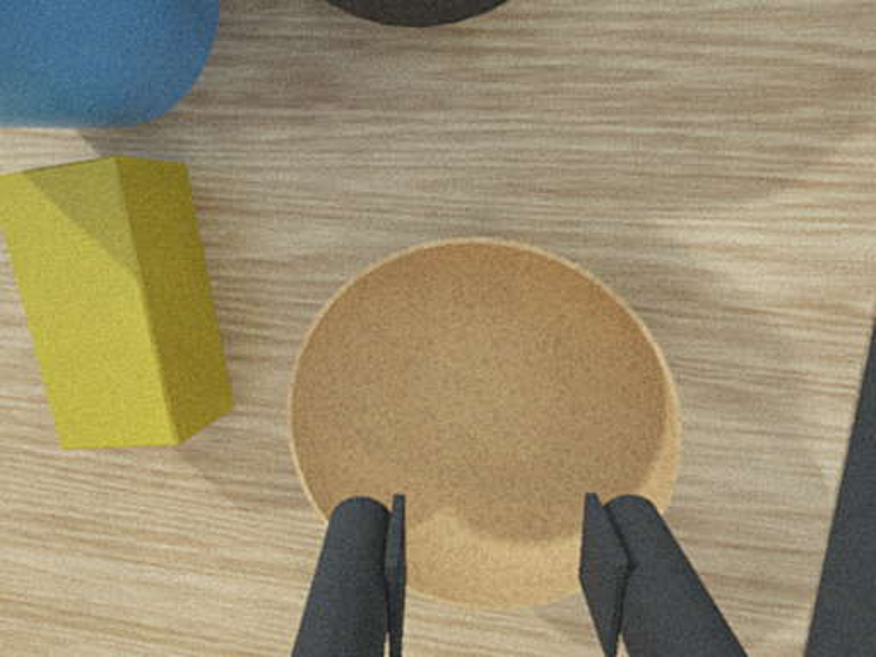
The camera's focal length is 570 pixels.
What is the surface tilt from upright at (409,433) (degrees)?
~52 deg

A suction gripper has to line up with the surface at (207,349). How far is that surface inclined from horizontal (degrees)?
~90 deg

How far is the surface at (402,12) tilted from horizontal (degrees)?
~90 deg

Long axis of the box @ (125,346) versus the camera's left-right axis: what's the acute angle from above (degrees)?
~83 deg

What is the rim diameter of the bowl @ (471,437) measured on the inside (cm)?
~9 cm

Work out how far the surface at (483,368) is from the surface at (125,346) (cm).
~10 cm

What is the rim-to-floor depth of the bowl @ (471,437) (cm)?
~4 cm

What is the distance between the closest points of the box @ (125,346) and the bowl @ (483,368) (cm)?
~4 cm

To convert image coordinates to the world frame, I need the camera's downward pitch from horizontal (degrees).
~74 deg

